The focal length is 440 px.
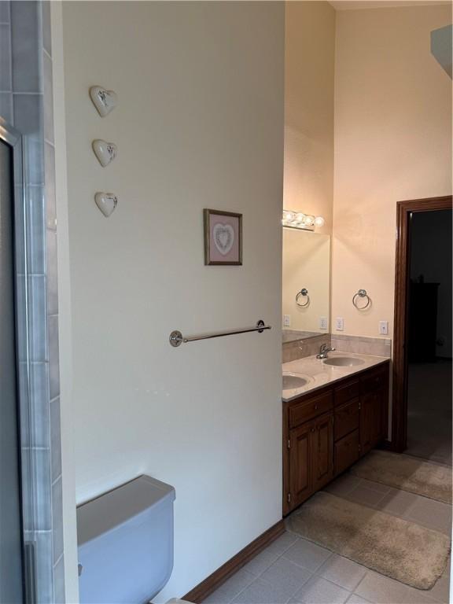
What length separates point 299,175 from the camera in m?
3.45

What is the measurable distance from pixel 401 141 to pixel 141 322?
285 centimetres

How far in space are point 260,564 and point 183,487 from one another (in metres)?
0.78

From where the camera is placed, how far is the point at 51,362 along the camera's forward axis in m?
0.93

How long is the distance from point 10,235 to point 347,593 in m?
2.23

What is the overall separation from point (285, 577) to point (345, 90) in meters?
3.62

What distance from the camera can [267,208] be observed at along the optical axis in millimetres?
2377

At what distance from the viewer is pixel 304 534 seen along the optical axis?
2.56 m

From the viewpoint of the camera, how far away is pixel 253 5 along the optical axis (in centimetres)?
222

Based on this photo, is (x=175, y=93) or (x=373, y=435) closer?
(x=175, y=93)

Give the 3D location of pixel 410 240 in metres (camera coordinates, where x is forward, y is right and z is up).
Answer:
(3.56, 1.49, 0.50)

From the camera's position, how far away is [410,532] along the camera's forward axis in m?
2.59

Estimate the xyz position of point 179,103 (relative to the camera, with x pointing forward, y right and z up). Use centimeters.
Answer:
(184, -20, 83)

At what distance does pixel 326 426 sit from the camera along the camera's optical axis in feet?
9.58

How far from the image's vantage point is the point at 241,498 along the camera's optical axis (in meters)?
2.28

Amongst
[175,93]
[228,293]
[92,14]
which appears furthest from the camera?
[228,293]

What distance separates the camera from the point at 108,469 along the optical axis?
1603 mm

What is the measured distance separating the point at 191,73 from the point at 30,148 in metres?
1.24

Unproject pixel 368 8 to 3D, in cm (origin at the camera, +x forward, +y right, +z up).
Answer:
(358, 116, 240)

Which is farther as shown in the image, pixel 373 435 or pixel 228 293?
pixel 373 435

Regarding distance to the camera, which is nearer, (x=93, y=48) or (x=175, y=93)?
(x=93, y=48)

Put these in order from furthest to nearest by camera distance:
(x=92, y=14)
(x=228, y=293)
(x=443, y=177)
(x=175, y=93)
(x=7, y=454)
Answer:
1. (x=443, y=177)
2. (x=228, y=293)
3. (x=175, y=93)
4. (x=92, y=14)
5. (x=7, y=454)

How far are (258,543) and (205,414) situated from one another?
92 centimetres
